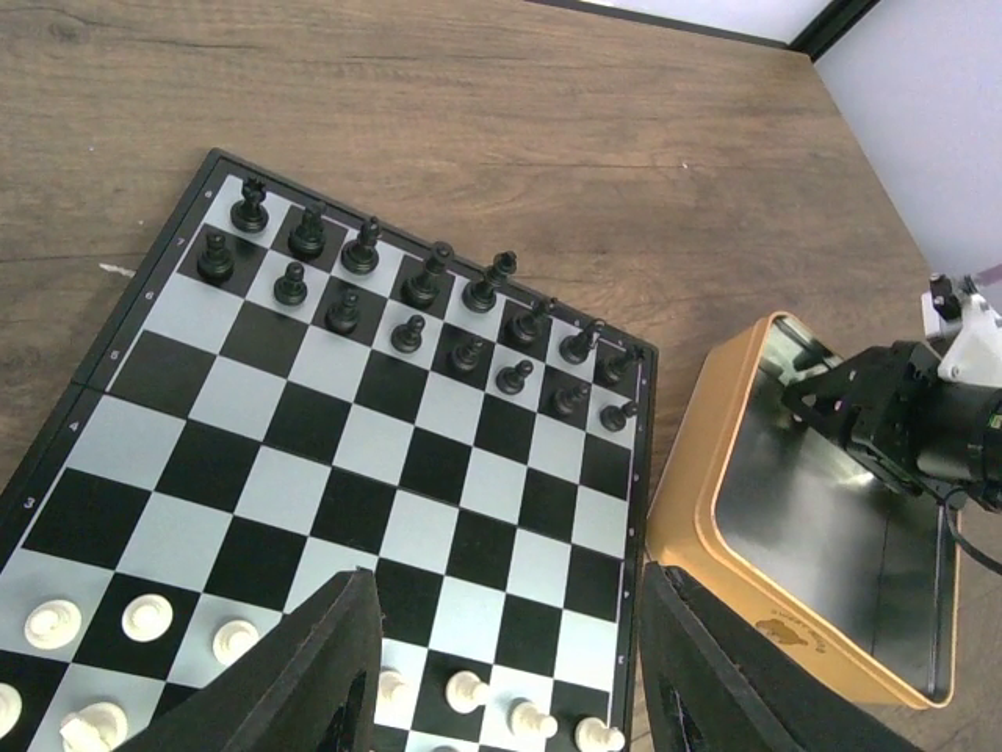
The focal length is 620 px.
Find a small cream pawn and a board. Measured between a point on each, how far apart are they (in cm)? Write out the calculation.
Small cream pawn: at (467, 693), depth ≈ 25.7 cm
Board: at (235, 453), depth ≈ 26.0 cm
Offset in the image plane ≈ 14.1 cm
Depth offset = 26.0 - 25.7 = 0.3 cm
Distance = √(offset in the image plane² + depth offset²) = √(14.1² + 0.3²) = 14.1 cm
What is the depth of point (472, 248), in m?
0.38
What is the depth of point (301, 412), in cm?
27.9
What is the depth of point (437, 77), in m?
0.43
